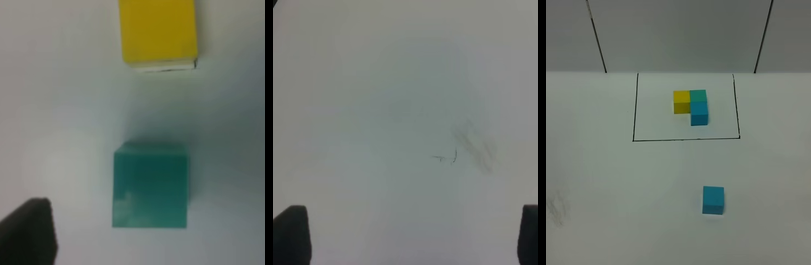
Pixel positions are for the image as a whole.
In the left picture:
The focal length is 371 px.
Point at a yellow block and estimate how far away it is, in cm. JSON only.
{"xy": [157, 23], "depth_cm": 19.3}
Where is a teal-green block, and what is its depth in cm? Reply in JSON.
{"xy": [149, 184], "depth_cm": 19.3}
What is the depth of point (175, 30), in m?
0.193
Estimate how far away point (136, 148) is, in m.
0.214
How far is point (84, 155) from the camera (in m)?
0.231
